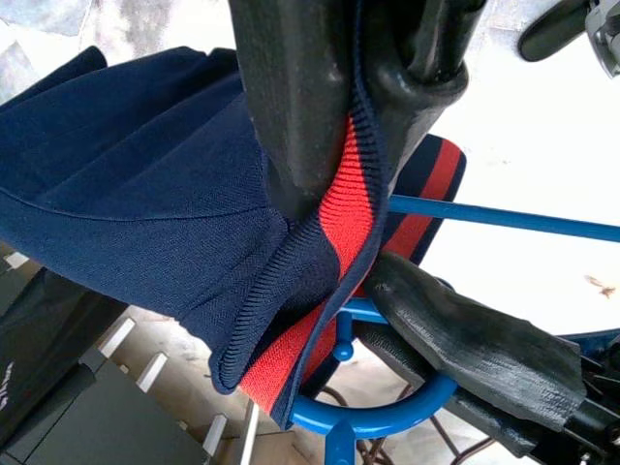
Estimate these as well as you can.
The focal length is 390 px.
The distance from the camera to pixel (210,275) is 4.5 inches.
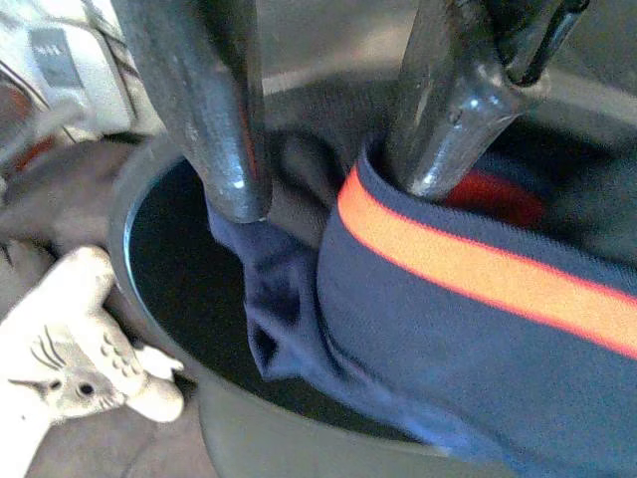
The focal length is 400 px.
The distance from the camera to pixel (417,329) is 4.4 inches.
